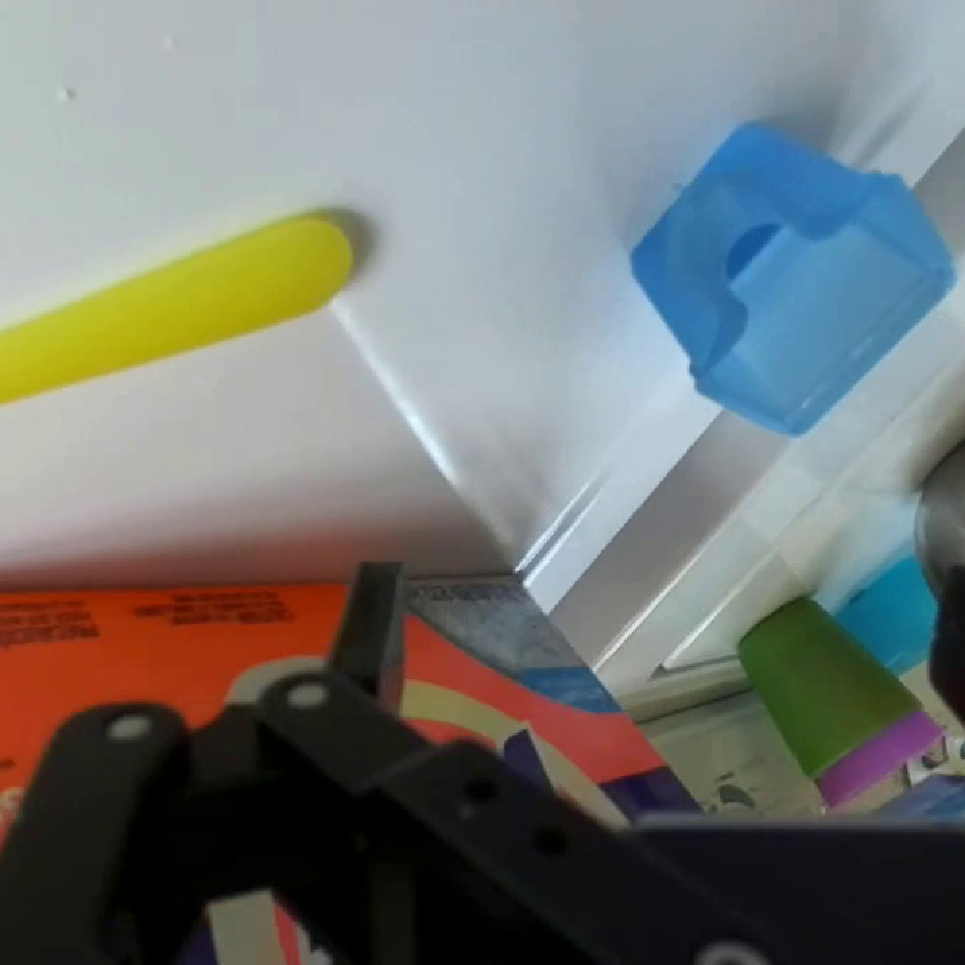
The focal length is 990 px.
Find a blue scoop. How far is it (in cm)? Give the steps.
Pixel: (791, 260)
Edge pixels: (690, 362), (879, 174)
Span in the image = √((879 - 690)² + (362 - 174)²) = 267 px
Actual span ≈ 5.8 cm
Distance = focal length × actual span / span in the image = 990 × 5.8 / 267 = 21.5 cm
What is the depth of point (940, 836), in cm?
9.5
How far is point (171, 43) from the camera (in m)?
0.15
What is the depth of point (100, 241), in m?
0.17
